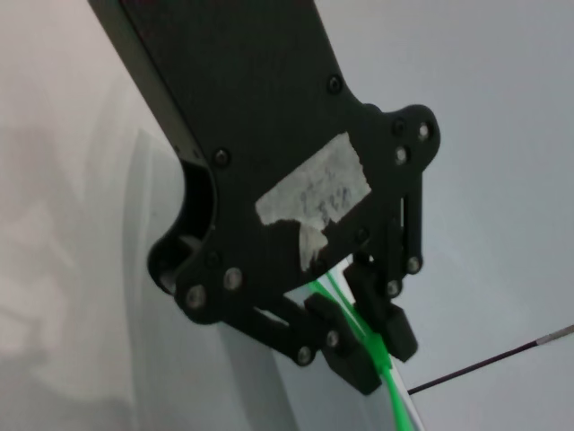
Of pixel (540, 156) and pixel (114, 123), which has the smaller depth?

Pixel (114, 123)

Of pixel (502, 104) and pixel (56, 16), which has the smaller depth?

Pixel (56, 16)

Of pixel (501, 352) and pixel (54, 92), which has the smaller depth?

Pixel (54, 92)

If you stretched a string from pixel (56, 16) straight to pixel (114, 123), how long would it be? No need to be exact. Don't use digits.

Eight centimetres

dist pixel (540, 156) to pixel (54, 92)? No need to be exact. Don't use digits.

Thirty-four centimetres

